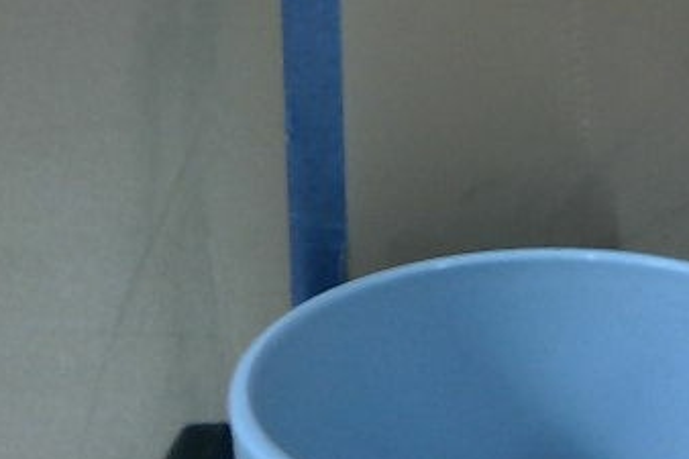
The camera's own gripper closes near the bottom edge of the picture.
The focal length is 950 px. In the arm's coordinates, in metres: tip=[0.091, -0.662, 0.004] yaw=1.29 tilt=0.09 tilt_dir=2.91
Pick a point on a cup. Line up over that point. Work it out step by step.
Cup: pixel (516, 417)
Where the gripper would land: (521, 440)
Error right in the picture ≈ -0.001 m
Error up in the picture ≈ 0.007 m
Picture right, in the arm's axes = (cos(yaw), sin(yaw)) = (cos(1.29), sin(1.29)) = (0.277, 0.961)
Picture up, in the arm's axes = (-sin(yaw), cos(yaw)) = (-0.961, 0.277)
Move = error right × picture right + error up × picture up = -0.001 × (0.277, 0.961) + 0.007 × (-0.961, 0.277) = (-0.007, 0.001) m
Goal = tip + move = (0.091, -0.662) + (-0.007, 0.001) = (0.084, -0.661) m
Length of the move = √((-0.007)² + 0.001²) = 0.007 m
Lined up before moving (within 0.02 m)? 0.007 < 0.02, so yes
